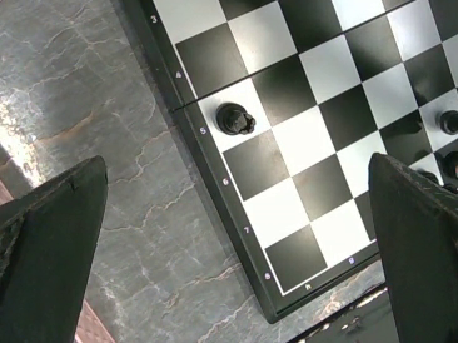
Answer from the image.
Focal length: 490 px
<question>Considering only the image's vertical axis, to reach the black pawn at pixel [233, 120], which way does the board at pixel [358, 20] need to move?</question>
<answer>down</answer>
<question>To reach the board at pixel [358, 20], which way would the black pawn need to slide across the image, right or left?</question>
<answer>right</answer>
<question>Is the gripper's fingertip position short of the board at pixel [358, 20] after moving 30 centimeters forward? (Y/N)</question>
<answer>N</answer>
